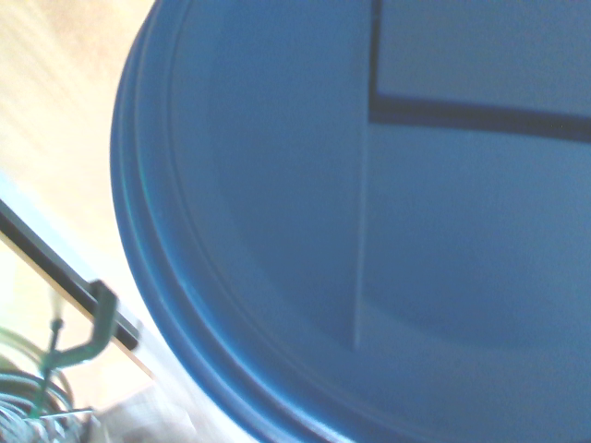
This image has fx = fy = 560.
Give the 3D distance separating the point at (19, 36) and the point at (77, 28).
Approximately 3.7 cm.

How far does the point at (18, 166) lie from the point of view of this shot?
Approximately 41.1 cm.

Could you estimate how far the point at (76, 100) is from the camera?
Approximately 38.2 cm.

